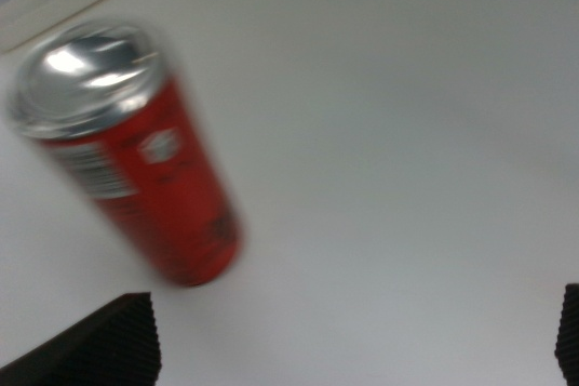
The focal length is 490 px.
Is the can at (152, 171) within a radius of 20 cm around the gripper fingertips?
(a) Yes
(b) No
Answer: (a) Yes
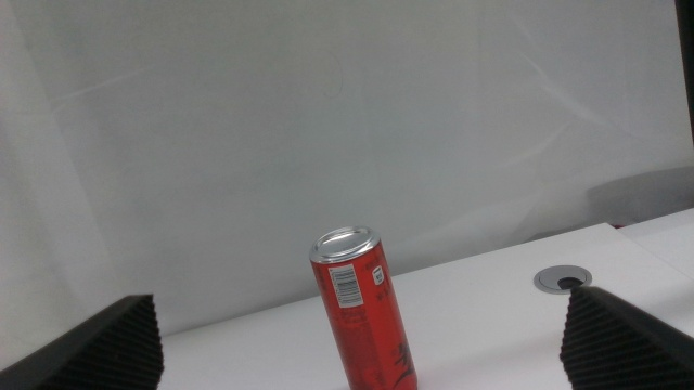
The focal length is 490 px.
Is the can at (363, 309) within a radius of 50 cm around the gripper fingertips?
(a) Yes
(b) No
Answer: (a) Yes
